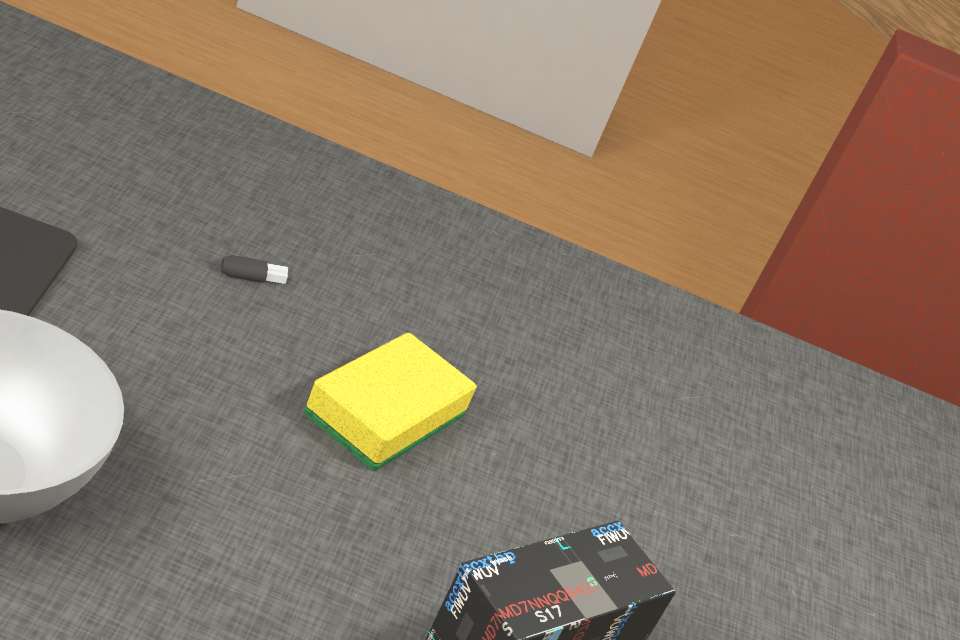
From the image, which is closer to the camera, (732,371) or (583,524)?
(583,524)

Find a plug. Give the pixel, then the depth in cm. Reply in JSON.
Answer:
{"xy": [253, 269], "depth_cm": 103.4}

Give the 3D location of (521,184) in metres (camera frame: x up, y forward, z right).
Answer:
(0.275, 2.963, 0.084)

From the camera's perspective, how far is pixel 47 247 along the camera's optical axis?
98.2 centimetres

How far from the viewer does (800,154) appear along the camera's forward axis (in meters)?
3.528

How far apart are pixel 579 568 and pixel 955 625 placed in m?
0.333

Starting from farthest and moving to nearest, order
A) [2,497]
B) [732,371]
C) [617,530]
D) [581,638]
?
[732,371], [617,530], [581,638], [2,497]

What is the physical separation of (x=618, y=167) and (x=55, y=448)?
2420mm

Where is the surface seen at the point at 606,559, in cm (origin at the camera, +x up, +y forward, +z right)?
(-13.7, 83.4, 7.2)

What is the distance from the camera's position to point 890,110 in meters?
1.738

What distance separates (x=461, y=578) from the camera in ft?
2.615

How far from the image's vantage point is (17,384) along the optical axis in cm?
85.2

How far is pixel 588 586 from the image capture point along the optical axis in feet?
2.664

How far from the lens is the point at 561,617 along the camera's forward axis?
786 millimetres

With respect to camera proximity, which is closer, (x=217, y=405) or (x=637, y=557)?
(x=637, y=557)

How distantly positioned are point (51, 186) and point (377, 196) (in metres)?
0.262

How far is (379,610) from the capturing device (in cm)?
83.9

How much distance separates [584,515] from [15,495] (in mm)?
379
